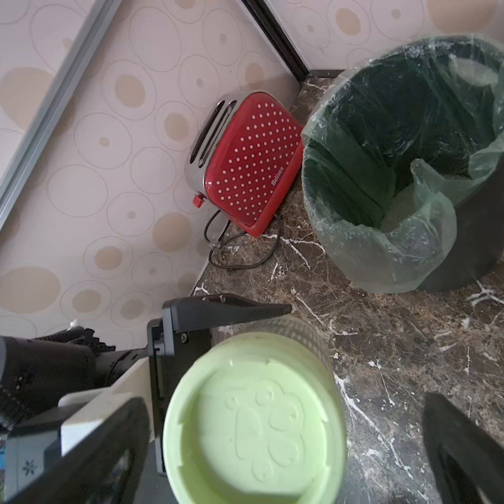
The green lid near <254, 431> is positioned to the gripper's left.
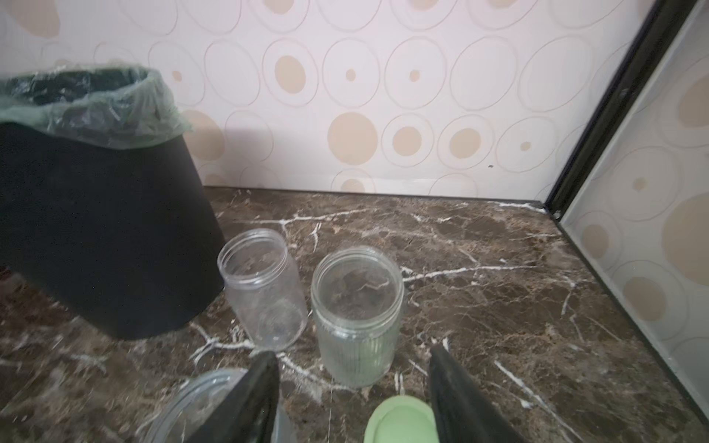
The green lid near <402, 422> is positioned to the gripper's right.
